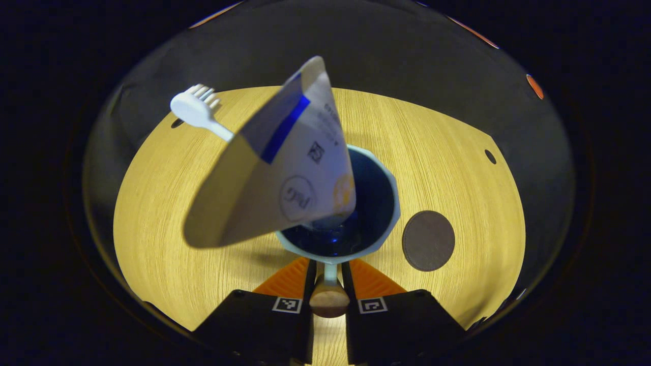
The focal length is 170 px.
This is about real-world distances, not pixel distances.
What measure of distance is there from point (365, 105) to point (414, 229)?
0.376 metres

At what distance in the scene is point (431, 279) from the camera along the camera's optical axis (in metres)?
0.226

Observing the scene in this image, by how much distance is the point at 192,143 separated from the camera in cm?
34.3

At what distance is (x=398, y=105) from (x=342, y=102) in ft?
0.575

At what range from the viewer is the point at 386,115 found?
0.391 meters

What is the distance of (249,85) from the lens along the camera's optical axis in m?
0.343

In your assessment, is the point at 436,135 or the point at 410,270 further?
the point at 436,135

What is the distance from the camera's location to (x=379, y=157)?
344 millimetres

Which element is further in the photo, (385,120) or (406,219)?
(385,120)

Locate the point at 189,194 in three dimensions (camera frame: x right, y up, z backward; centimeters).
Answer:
(-31.5, -2.0, -27.9)

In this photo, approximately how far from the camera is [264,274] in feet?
0.751

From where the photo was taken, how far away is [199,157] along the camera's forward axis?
323 millimetres

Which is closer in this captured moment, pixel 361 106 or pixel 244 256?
pixel 244 256

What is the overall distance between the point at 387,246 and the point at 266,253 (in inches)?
8.42

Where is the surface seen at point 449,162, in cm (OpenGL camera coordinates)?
(35.6, 8.2, -36.1)

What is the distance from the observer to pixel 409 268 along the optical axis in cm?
24.3

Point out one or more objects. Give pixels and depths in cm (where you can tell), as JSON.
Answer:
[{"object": "coaster", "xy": [428, 240], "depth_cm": 26.1}, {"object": "cup", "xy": [389, 203]}]

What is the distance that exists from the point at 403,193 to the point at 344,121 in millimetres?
242
